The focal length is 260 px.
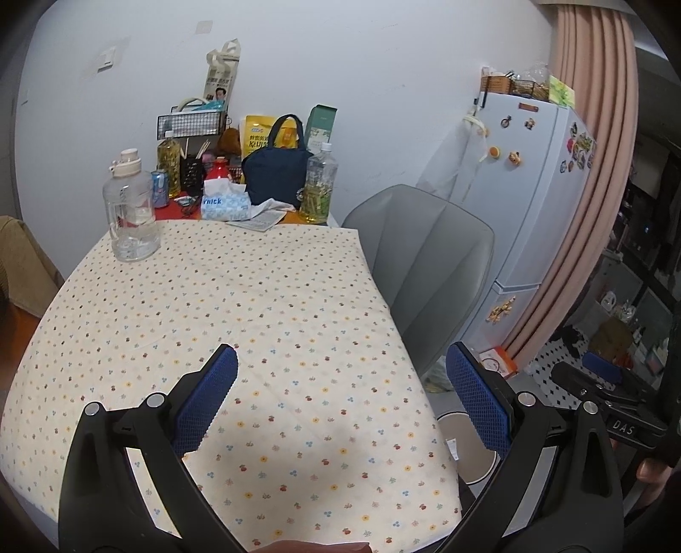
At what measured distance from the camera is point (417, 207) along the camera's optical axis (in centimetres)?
74.9

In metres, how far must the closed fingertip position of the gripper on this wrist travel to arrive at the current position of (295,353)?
0.245

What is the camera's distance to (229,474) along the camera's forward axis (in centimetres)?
19.1

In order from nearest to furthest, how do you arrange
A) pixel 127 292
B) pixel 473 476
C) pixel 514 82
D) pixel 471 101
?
1. pixel 127 292
2. pixel 473 476
3. pixel 514 82
4. pixel 471 101

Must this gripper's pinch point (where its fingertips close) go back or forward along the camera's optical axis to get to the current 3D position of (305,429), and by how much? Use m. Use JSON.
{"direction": "forward", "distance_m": 0.131}

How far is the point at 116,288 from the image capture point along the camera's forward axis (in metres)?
0.352

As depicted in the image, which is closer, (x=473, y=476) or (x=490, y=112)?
(x=473, y=476)

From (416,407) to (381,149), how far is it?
1.076 metres

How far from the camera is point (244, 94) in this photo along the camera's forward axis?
0.802 metres

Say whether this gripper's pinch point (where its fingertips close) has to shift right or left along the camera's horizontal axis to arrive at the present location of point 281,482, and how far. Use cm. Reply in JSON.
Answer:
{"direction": "left", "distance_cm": 6.0}

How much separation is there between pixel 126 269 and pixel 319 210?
1.730ft

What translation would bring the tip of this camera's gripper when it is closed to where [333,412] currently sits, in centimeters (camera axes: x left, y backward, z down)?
(0.7, -15.7, 13.6)

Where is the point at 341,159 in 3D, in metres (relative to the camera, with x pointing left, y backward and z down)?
(-0.006, -1.071, -0.496)

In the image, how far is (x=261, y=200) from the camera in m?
0.737

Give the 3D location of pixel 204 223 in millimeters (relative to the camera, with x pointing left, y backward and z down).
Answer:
(345, -597, -127)

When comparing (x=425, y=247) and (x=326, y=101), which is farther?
(x=326, y=101)

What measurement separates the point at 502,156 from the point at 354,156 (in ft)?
2.218

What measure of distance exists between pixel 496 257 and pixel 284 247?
92.7cm

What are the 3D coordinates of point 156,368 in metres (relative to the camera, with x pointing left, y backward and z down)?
(0.243, -0.267, 0.127)

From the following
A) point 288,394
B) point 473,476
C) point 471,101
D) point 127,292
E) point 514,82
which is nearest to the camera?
point 288,394

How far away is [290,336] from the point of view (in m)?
0.377

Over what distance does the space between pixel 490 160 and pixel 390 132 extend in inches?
19.14

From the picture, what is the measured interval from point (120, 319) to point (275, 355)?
26.8 centimetres

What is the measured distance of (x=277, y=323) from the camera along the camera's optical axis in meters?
0.392

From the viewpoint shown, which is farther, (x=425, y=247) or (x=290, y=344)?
(x=425, y=247)

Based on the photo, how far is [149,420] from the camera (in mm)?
52

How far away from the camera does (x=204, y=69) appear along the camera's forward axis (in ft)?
2.183
